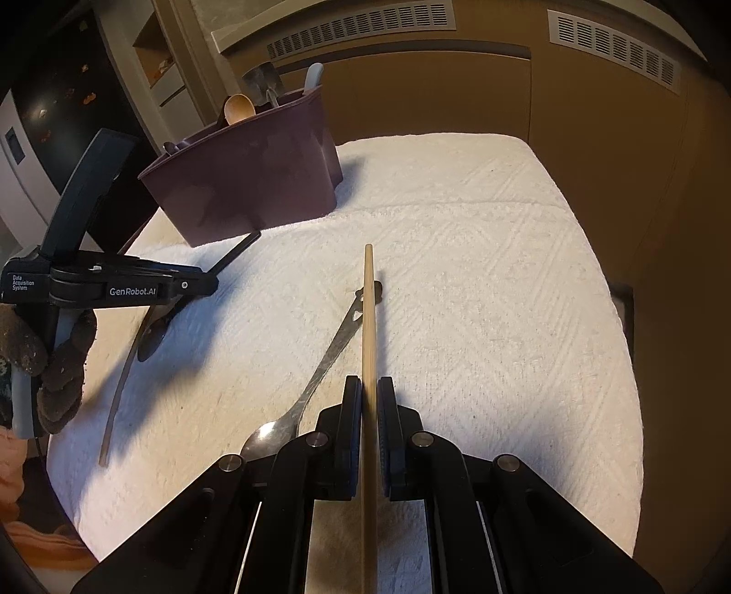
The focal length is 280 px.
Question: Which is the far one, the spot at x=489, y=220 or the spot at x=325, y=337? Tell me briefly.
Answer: The spot at x=489, y=220, by depth.

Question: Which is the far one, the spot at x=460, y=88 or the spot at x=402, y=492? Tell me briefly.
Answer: The spot at x=460, y=88, by depth.

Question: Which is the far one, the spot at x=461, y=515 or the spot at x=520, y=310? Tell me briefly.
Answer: The spot at x=520, y=310, by depth.

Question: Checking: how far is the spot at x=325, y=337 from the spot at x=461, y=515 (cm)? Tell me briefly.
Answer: About 13.0 cm apart.

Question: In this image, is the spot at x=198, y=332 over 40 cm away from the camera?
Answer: No

